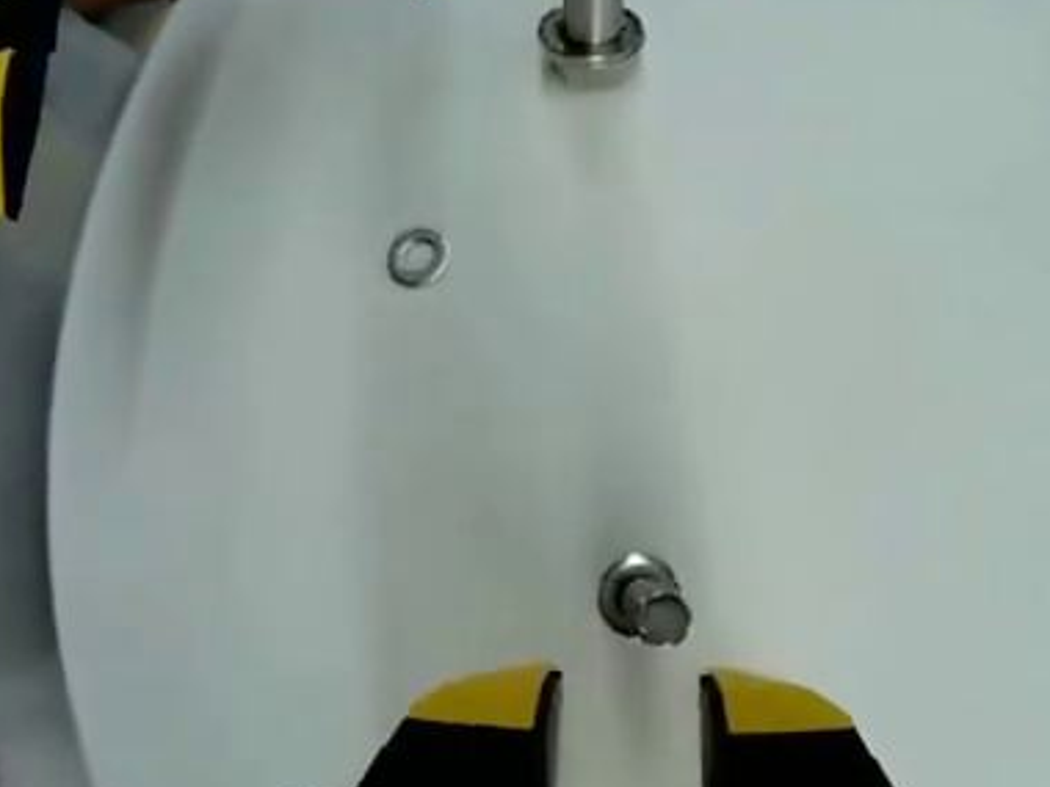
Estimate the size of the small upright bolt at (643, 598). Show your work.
Real size ≈ 2.2 cm
Opposite edges: (643, 556), (643, 642)
Size in the image = 642 - 556 = 86 px
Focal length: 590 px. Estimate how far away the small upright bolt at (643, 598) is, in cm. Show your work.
Distance from the camera = focal length × real size / size in the image = 590 × 2.2 / 86 = 15.1 cm
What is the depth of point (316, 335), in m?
0.16
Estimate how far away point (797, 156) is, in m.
0.18
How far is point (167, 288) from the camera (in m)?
0.16
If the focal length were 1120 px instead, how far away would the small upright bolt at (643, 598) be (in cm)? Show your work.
Distance from the camera = focal length × real size / size in the image = 1120 × 2.2 / 86 = 28.7 cm
